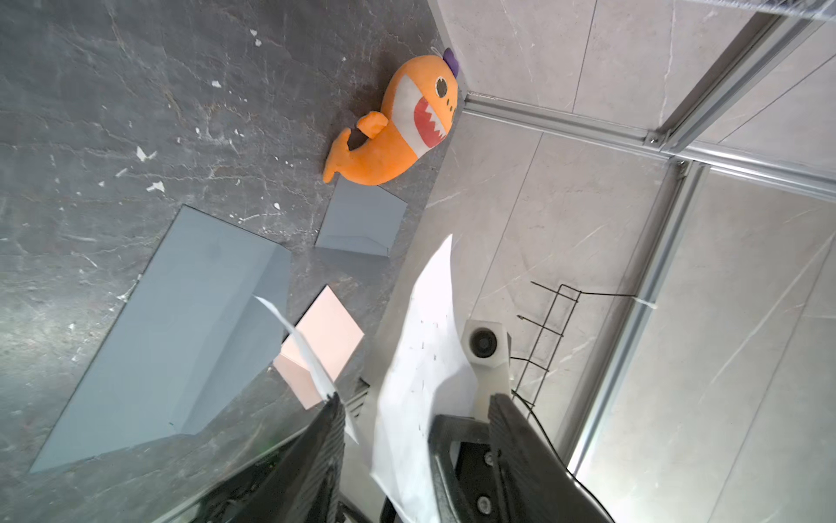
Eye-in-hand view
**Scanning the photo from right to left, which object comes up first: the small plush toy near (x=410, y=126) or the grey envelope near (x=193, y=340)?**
The small plush toy

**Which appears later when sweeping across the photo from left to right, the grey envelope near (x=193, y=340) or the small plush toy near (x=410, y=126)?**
The small plush toy

